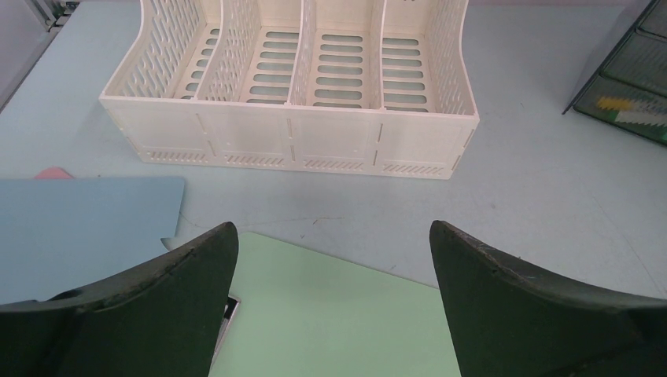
What's the depth to the point at x=310, y=284 in mm? 290
From the point at x=245, y=195, how far is the point at x=310, y=284 in mm? 112
Which one is more distant from the lens: the point at x=245, y=195 or the point at x=255, y=67? point at x=255, y=67
How far away from the viewer does the point at x=351, y=65 sit in mm? 437
For this image, determine the depth of the point at x=274, y=85. Use mm. 412
